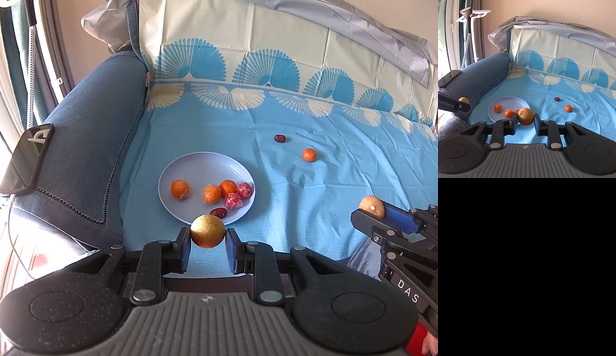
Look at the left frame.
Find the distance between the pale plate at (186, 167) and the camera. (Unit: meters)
0.476 m
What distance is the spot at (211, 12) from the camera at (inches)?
22.6 in
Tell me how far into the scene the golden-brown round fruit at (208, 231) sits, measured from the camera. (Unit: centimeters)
13.6 cm
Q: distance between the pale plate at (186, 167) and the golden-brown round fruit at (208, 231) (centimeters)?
35.1 cm
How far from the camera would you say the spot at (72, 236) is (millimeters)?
253 mm
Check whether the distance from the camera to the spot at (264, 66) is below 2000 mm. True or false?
true
